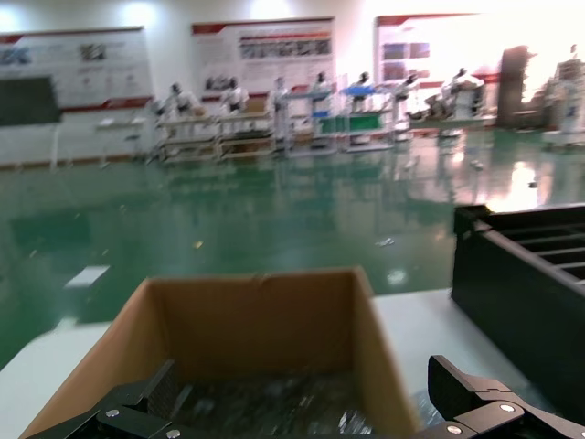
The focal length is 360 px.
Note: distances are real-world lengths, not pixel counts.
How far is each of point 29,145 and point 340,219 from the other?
5.76 metres

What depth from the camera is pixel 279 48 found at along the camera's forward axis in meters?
6.62

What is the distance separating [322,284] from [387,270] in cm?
224.0

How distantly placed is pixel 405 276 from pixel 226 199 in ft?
8.32

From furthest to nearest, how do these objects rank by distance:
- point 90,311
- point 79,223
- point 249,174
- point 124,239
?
1. point 249,174
2. point 79,223
3. point 124,239
4. point 90,311

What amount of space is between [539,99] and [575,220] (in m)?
6.80

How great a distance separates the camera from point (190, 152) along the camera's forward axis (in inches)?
257.54

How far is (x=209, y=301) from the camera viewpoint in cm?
40.5

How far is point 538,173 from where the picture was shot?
13.724 ft

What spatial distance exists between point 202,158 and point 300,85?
2.33 meters

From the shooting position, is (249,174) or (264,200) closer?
(264,200)

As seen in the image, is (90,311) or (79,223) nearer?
(90,311)

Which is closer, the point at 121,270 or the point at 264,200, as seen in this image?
the point at 121,270

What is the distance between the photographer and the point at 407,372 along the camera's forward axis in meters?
0.46

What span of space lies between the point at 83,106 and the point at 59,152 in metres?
0.92

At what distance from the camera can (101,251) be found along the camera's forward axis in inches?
122.19

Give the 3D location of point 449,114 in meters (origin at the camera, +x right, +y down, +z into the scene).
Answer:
(1.972, -1.275, 4.419)

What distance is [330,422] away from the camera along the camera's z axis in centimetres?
35.5

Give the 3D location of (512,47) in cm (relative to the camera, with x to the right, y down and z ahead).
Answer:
(396.9, -304.7, 633.5)

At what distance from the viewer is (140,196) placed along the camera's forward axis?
467.2 cm

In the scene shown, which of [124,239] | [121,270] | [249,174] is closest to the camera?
[121,270]

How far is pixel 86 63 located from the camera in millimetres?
5992

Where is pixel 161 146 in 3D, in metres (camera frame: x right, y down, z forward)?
(-2.314, -1.275, 6.433)
